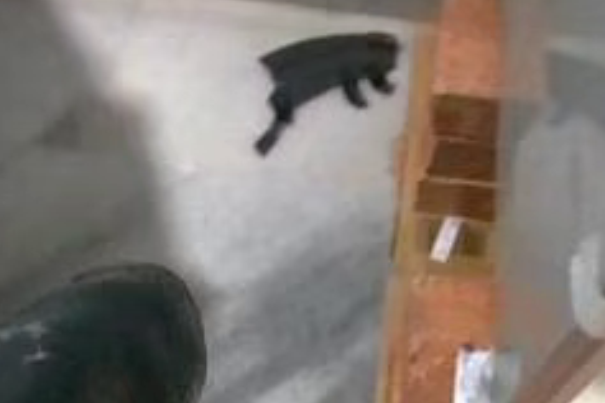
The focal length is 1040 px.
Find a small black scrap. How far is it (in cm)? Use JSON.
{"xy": [320, 80], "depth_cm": 88.0}
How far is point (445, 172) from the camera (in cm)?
77.8
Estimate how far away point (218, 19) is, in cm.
88.9
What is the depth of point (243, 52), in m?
0.881
